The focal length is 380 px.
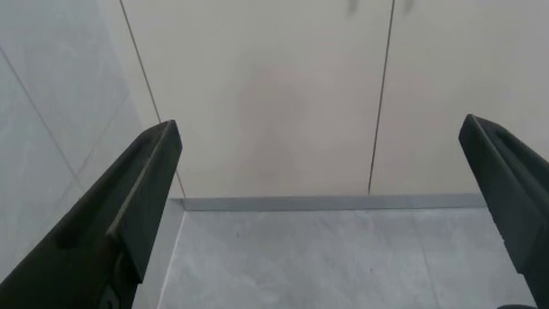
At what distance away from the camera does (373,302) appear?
719mm

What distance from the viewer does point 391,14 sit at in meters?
0.53

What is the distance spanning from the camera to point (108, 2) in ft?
1.69

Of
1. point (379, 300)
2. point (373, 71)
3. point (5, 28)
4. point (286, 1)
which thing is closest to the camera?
point (5, 28)

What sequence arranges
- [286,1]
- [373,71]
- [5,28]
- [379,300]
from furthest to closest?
[379,300] → [373,71] → [286,1] → [5,28]

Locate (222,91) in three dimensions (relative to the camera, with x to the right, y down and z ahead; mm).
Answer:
(-82, -102, 607)

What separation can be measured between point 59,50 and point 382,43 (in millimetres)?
428

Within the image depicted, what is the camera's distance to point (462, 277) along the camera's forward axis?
743 mm

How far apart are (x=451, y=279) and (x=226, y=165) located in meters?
0.50

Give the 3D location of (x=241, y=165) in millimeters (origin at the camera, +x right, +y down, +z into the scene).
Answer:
(-62, 20, 715)

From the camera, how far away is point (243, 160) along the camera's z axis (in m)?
0.71

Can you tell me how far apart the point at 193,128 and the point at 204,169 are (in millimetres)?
96

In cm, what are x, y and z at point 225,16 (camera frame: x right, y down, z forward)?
(-6.9, -19.2, 52.6)

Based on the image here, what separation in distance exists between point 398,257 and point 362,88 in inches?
15.19

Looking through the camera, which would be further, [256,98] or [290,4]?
[256,98]

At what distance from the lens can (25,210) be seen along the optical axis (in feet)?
1.34

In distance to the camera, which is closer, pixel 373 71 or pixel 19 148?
pixel 19 148

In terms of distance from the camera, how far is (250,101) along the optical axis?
621mm

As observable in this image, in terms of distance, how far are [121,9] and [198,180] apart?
1.107 ft

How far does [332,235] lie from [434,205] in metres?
0.26

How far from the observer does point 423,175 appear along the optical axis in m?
0.75

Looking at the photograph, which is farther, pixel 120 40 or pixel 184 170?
pixel 184 170

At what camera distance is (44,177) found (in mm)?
437
